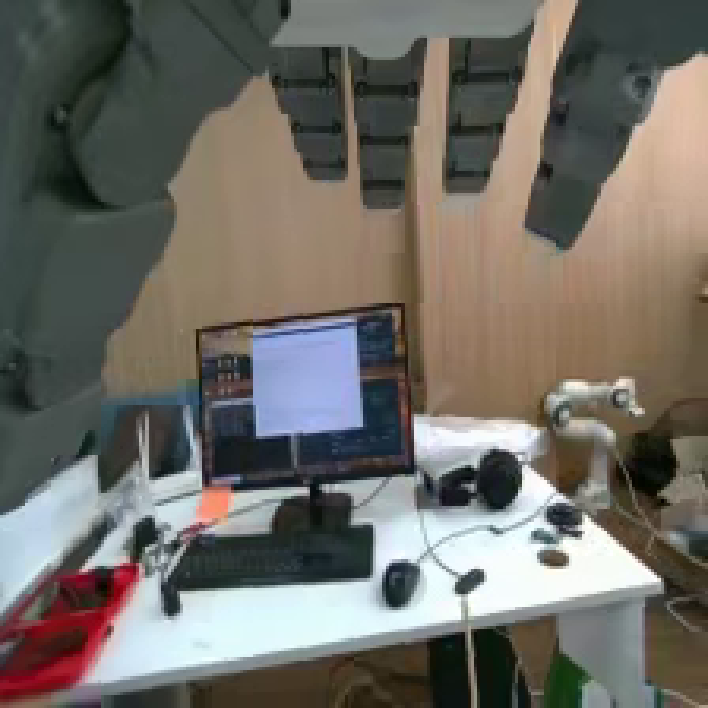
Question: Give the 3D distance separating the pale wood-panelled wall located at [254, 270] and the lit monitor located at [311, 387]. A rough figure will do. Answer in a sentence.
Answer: A straight line from the pale wood-panelled wall located at [254, 270] to the lit monitor located at [311, 387] would be 6 feet long.

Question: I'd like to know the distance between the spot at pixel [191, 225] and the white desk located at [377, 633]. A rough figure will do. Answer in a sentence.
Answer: The vector from the spot at pixel [191, 225] to the white desk located at [377, 633] has a length of 8 feet.

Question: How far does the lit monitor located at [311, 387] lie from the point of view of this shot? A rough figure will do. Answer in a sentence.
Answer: From the viewpoint of this photo, the lit monitor located at [311, 387] is 4 feet away.

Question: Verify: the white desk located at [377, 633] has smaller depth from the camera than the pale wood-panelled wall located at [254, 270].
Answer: Yes

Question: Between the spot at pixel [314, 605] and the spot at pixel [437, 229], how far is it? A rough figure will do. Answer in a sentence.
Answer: distance from the spot at pixel [437, 229] to the spot at pixel [314, 605] is roughly 7 feet

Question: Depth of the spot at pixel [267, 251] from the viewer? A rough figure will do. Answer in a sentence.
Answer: From where the picture was taken, the spot at pixel [267, 251] is about 9 feet away.

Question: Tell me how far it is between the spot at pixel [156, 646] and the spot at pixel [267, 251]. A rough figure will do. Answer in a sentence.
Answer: The straight-line distance between the spot at pixel [156, 646] and the spot at pixel [267, 251] is 7 feet.

